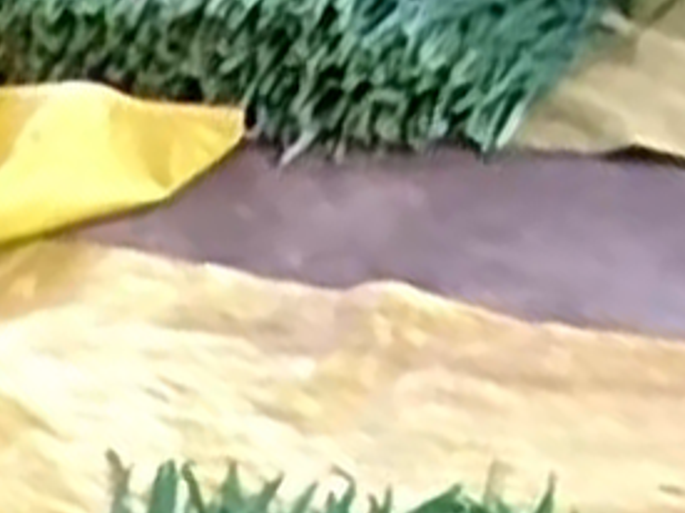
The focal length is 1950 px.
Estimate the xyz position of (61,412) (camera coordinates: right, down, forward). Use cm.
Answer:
(-16.0, 8.9, 110.2)

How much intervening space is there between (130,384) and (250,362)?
0.239 ft

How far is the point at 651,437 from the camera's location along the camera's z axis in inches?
43.70

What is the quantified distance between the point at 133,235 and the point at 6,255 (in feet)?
0.272

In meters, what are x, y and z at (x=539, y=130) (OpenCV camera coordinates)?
(0.137, -0.088, 1.379)

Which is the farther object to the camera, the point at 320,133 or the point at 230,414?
the point at 320,133

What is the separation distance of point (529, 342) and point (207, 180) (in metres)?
0.251

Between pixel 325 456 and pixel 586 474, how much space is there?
0.462 feet

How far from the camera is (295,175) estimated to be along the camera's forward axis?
1.299 m

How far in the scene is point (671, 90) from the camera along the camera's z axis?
1392mm

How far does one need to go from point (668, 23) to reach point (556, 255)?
0.281m

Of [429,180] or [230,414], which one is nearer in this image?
[230,414]

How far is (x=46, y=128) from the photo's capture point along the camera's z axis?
124.9 centimetres

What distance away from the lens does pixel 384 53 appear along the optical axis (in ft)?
4.311

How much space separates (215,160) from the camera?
4.188ft

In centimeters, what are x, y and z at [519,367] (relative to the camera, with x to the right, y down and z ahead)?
(10.3, 6.5, 115.8)

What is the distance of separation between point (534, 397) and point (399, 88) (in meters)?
0.268

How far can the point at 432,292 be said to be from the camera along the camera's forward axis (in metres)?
1.187

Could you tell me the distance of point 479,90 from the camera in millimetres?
1340

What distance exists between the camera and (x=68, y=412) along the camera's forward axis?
1.099 m
